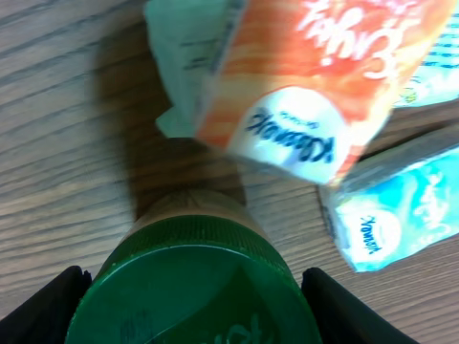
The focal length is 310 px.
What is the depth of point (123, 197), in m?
0.153
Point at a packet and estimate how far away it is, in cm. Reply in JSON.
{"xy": [420, 194], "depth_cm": 14.0}
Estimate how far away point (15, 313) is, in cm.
6.4
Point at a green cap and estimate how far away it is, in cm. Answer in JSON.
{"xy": [194, 285], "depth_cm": 7.4}
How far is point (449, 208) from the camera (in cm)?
14.3
